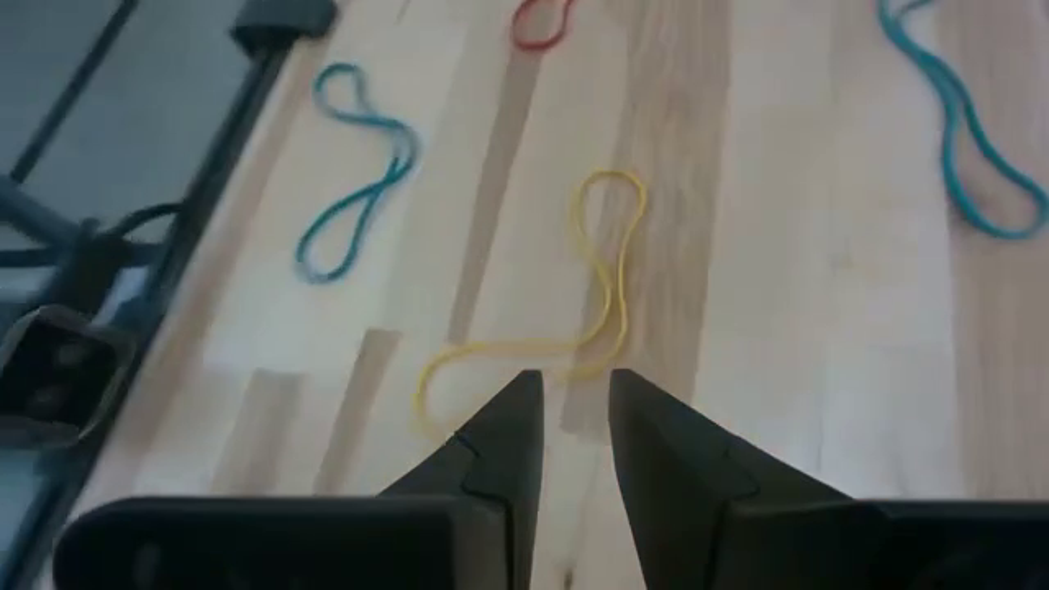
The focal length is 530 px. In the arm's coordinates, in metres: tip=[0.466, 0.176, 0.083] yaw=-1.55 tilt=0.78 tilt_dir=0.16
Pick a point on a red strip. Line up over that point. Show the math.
Red strip: at (526, 43)
Spot straight below the gripper: (589, 450)
Gap right in the picture: about -0.023 m
Gap up in the picture: about 0.202 m
Picture right, in the arm's axes = (cos(yaw), sin(yaw)) = (cos(-1.55), sin(-1.55)) = (0.021, -1.000)
Picture up, in the arm's axes = (-sin(yaw), cos(yaw)) = (1.000, 0.021)
Move = gap right * picture right + gap up * picture up = -0.023 * (0.021, -1.000) + 0.202 * (1.000, 0.021) = (0.202, 0.027) m
Goal = tip + move = (0.466, 0.176) + (0.202, 0.027) = (0.668, 0.203) m
Length of the move = sqrt(0.202^2 + 0.027^2) = 0.204 m
Already lined up (within 0.02 m)? 0.204 >= 0.02, so no
